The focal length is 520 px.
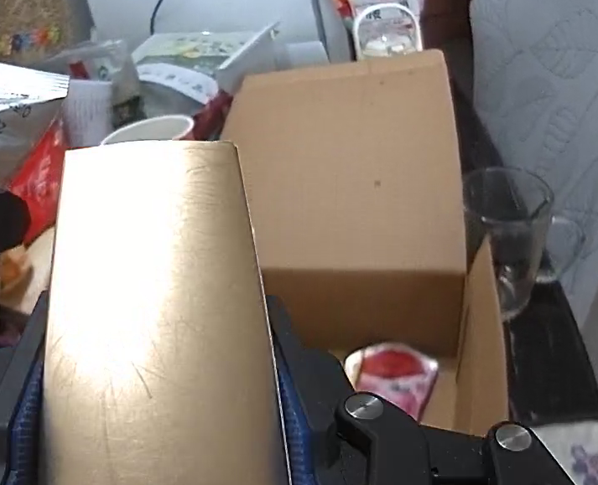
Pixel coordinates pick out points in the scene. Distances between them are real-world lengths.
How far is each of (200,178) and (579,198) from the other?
51.0cm

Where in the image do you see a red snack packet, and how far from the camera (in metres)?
(394, 371), 0.386 metres

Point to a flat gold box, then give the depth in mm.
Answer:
[160, 351], 92 mm

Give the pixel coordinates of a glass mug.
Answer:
[507,233]

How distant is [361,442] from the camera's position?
0.261 feet

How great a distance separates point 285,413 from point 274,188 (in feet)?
1.17

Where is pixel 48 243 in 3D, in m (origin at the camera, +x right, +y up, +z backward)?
(-0.243, -0.005, -0.463)

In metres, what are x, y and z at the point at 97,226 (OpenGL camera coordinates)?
(-0.042, 0.003, -0.104)

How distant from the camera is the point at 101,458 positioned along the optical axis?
0.254ft

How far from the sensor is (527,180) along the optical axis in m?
0.41

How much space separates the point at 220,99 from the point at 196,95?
0.13 m

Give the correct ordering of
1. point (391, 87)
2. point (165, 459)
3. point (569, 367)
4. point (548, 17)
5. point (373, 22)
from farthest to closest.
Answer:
point (373, 22) > point (548, 17) > point (391, 87) > point (569, 367) > point (165, 459)

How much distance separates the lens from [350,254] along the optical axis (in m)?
0.38

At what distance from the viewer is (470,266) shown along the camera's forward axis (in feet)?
1.23

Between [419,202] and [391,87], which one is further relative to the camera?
[391,87]

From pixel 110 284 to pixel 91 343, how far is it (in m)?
0.01

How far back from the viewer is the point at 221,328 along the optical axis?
9.6 cm

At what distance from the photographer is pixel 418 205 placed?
390mm

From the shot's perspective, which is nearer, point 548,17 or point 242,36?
point 548,17

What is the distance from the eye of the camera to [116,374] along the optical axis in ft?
0.29
